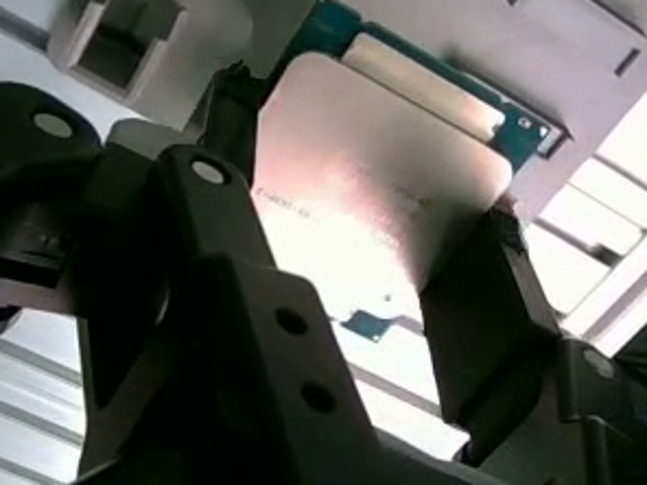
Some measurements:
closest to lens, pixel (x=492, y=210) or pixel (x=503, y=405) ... pixel (x=503, y=405)
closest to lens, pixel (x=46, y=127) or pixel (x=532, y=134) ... pixel (x=46, y=127)
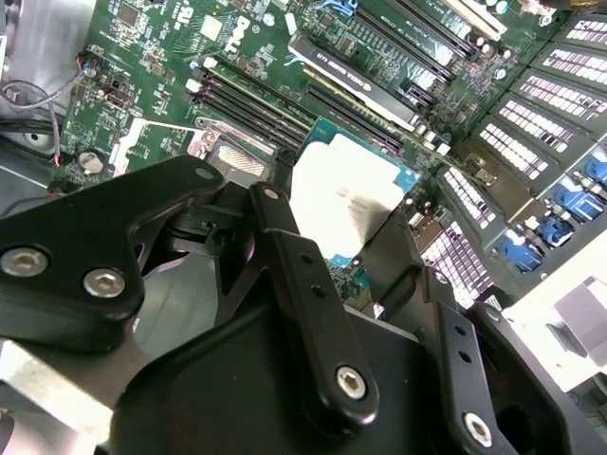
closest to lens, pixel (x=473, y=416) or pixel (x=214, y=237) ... pixel (x=473, y=416)
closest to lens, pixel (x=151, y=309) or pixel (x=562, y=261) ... pixel (x=562, y=261)
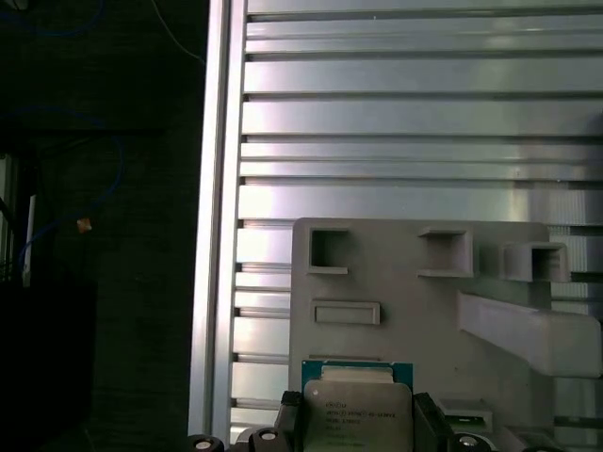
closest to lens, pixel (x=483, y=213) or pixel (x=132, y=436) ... pixel (x=483, y=213)
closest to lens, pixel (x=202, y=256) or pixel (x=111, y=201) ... pixel (x=202, y=256)
